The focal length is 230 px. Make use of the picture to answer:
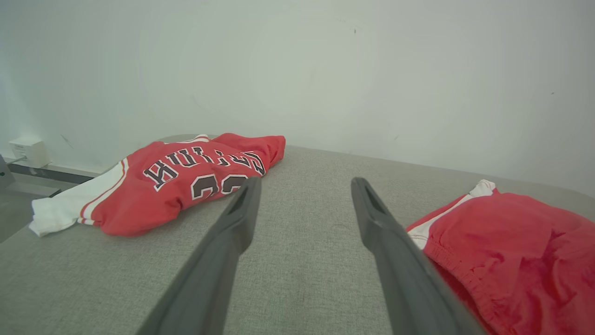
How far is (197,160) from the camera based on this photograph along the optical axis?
0.921 ft

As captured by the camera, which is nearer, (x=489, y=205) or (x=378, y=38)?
(x=489, y=205)

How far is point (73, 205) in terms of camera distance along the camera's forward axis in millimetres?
244

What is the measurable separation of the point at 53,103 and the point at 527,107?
1385 millimetres

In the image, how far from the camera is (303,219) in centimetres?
27.1

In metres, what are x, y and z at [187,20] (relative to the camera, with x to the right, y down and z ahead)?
(-0.270, -0.347, 0.549)

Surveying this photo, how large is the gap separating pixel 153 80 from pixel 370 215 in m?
0.721

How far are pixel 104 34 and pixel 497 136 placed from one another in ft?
3.654

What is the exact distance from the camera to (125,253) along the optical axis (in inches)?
8.47

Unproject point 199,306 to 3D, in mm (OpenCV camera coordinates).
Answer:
(-24, 37, 56)

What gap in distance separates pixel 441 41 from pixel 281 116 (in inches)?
17.31

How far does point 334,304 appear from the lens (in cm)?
19.2

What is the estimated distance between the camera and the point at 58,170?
74.5cm

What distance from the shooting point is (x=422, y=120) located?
0.624 metres

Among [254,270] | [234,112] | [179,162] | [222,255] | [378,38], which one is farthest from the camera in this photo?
[234,112]

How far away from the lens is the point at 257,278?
0.205 metres

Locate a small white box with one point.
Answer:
(21, 150)

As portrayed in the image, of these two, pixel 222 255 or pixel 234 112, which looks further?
pixel 234 112
